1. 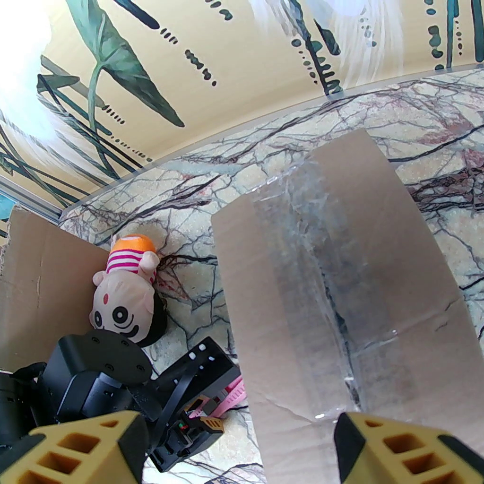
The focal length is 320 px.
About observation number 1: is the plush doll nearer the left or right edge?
Left.
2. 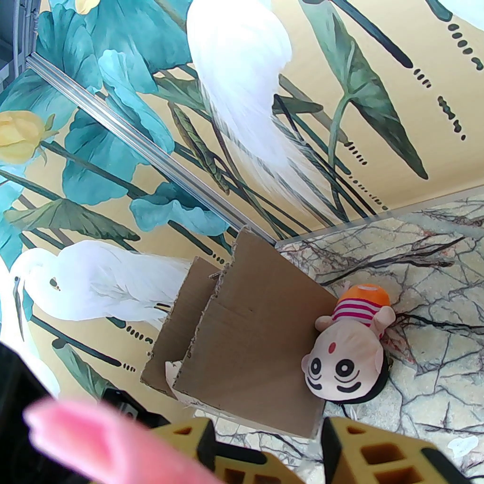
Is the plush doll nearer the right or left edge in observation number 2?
Right.
